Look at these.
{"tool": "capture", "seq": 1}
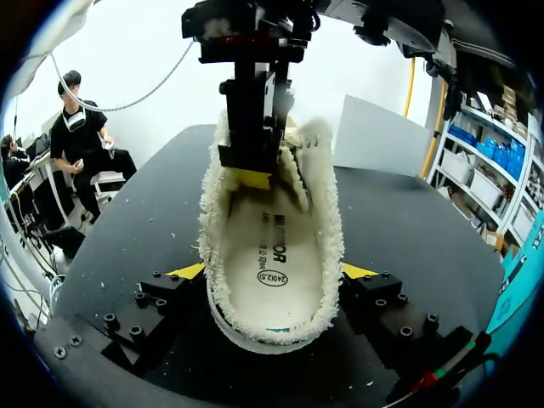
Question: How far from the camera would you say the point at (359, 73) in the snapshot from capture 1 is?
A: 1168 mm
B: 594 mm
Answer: A: 1168 mm

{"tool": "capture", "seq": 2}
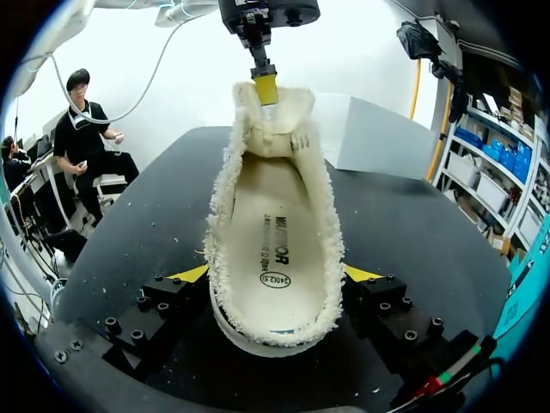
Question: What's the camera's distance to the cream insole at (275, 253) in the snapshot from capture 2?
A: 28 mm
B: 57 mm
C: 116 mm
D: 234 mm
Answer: C: 116 mm

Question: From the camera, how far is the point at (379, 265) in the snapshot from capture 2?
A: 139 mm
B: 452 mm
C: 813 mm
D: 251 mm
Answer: A: 139 mm

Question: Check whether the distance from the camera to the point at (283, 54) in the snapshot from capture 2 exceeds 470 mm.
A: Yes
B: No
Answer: A: Yes

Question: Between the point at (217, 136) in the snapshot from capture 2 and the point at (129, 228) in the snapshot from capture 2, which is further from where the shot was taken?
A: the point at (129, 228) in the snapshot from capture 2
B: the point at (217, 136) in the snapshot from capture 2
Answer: B: the point at (217, 136) in the snapshot from capture 2

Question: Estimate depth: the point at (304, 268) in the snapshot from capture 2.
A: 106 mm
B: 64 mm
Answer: A: 106 mm

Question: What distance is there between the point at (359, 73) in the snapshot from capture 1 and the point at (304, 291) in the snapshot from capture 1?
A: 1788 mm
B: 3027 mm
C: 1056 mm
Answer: A: 1788 mm

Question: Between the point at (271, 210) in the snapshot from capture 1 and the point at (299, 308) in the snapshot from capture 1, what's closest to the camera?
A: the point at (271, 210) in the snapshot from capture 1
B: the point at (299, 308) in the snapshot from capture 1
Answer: B: the point at (299, 308) in the snapshot from capture 1

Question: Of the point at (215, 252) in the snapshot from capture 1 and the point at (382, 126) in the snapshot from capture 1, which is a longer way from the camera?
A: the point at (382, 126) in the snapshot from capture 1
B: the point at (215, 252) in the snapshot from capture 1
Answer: A: the point at (382, 126) in the snapshot from capture 1

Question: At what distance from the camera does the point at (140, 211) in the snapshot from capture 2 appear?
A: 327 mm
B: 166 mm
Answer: B: 166 mm

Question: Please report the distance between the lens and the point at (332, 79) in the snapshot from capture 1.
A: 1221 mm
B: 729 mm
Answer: A: 1221 mm

